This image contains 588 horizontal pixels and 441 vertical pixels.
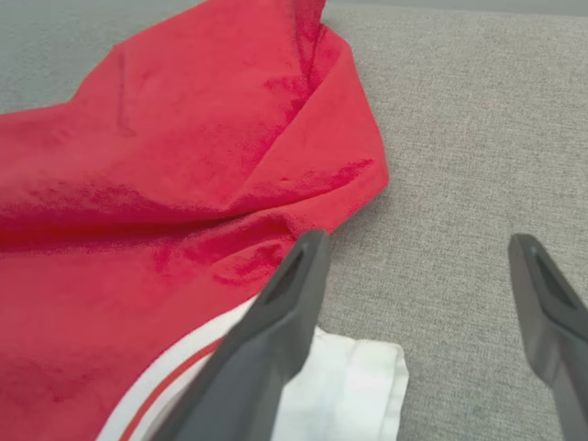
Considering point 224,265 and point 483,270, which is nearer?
point 483,270

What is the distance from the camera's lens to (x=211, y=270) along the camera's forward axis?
0.21m

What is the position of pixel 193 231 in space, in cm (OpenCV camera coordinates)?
(-4.4, 0.5, 22.2)

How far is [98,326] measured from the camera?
209mm

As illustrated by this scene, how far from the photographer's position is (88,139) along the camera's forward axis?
24.5 centimetres

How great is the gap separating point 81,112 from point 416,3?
46.5 cm

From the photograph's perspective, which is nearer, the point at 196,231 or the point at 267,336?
the point at 267,336

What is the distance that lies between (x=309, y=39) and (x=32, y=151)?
16.0 centimetres

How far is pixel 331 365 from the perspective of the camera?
161 millimetres

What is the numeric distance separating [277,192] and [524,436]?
0.442 feet

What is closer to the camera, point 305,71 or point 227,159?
point 227,159

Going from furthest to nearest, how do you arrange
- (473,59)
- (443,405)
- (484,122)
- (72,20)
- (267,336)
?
(72,20) → (473,59) → (484,122) → (443,405) → (267,336)

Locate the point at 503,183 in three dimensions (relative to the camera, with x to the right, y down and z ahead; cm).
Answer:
(10.3, -1.8, 20.7)

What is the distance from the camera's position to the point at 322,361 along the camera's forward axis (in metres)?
0.16

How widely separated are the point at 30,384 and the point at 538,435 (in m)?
0.20

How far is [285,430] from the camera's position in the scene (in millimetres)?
157

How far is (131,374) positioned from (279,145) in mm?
110

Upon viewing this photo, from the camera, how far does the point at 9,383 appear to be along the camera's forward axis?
0.682 ft

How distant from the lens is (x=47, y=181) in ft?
0.75

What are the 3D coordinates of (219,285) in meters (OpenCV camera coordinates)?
(-0.030, 0.027, 0.202)

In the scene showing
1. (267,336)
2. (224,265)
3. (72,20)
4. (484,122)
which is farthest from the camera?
(72,20)

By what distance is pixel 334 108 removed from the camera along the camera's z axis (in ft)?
0.75

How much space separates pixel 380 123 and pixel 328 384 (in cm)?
15.5
